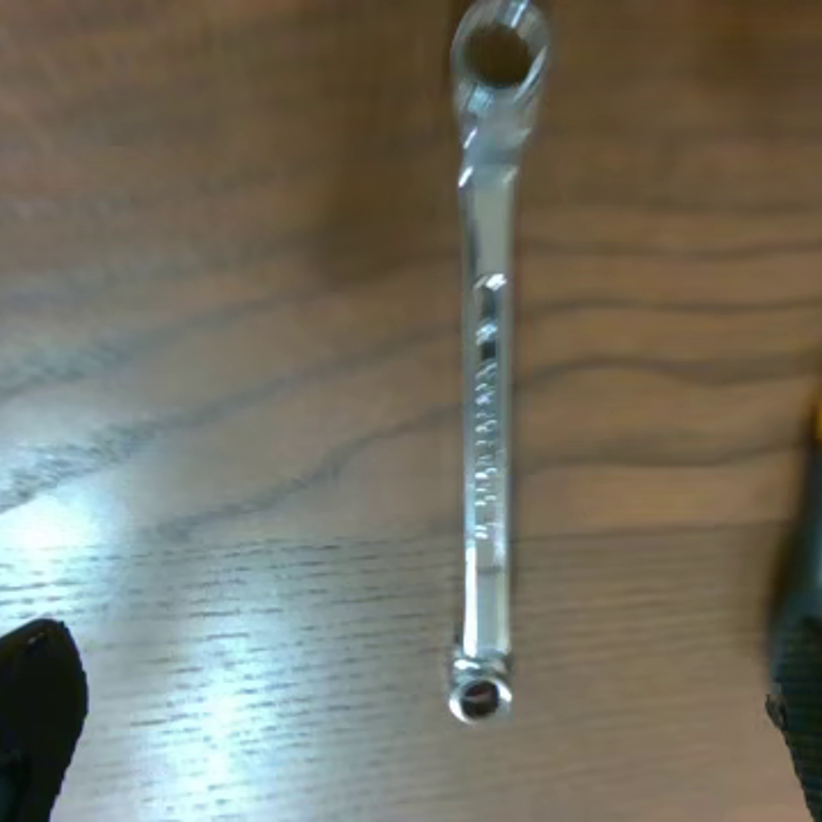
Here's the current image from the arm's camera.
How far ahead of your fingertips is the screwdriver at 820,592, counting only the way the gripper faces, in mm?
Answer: 76 millimeters
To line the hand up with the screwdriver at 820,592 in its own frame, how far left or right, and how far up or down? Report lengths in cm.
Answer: Right 10.0 centimeters, down 4.6 centimeters
